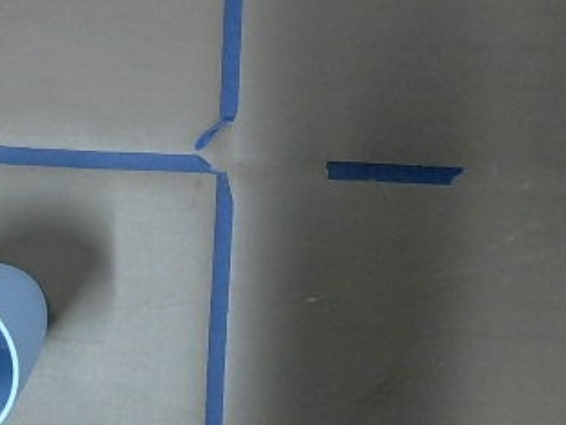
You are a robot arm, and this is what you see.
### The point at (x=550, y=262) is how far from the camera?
The depth is 18.9 inches.

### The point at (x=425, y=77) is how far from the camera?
The depth is 18.2 inches.

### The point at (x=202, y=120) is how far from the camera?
The depth is 18.2 inches.

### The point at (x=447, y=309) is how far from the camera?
The depth is 19.0 inches.

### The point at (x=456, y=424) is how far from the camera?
The depth is 19.5 inches.

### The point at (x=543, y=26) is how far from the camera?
The depth is 18.1 inches.

